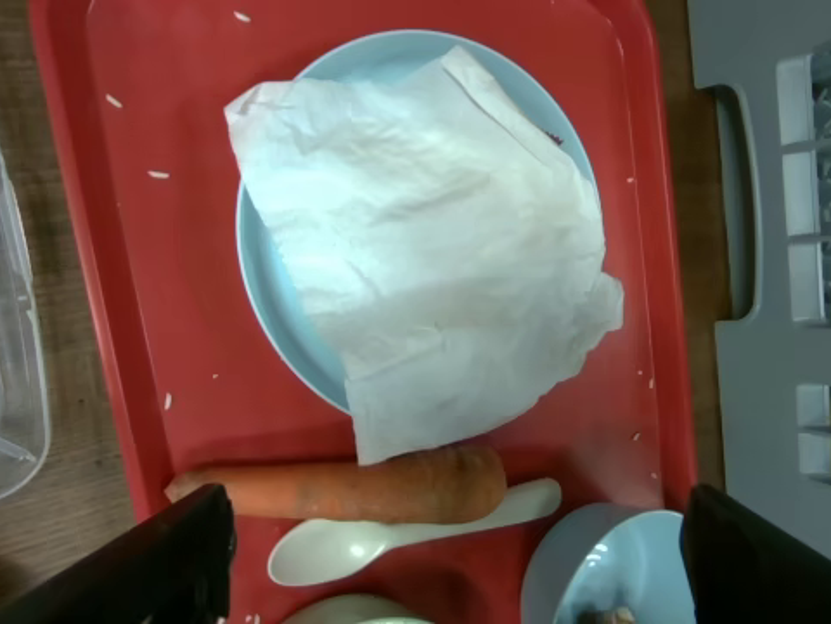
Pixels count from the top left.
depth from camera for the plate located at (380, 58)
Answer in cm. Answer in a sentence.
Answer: The plate located at (380, 58) has a depth from the camera of 24.1 centimetres.
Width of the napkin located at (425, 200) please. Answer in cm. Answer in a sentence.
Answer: The estimated width of the napkin located at (425, 200) is 13.2 centimetres.
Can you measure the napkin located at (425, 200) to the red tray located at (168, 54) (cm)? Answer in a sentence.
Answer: Going straight from the napkin located at (425, 200) to the red tray located at (168, 54) covers 11.8 centimetres.
